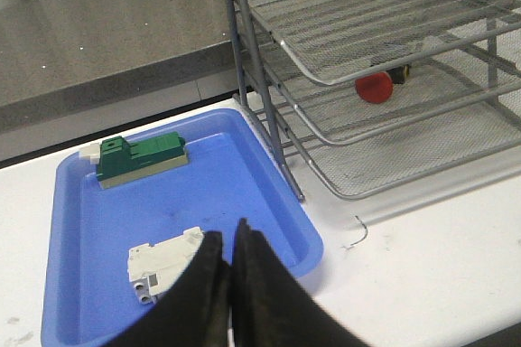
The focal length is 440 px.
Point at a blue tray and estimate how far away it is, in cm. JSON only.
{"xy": [229, 182], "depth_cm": 54.4}
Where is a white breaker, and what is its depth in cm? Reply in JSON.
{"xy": [155, 265], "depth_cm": 41.0}
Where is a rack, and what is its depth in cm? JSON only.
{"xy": [316, 28], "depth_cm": 48.8}
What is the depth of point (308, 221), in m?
0.426
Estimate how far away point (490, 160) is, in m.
0.492
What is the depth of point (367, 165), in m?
0.519
